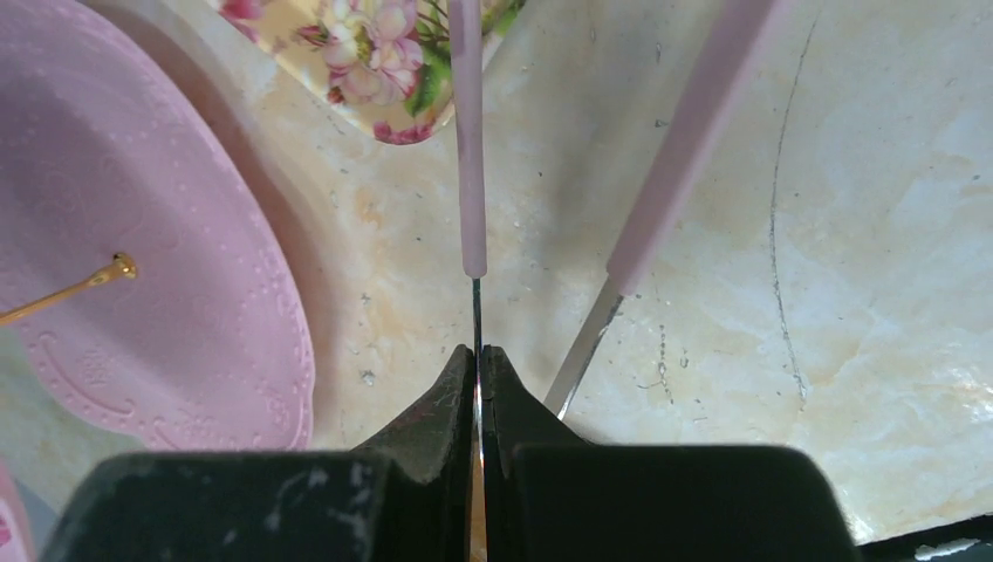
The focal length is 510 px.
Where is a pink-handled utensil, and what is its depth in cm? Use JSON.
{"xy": [742, 24], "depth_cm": 11.9}
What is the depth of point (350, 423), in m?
0.253
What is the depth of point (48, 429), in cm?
40.9
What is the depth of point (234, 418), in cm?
28.0
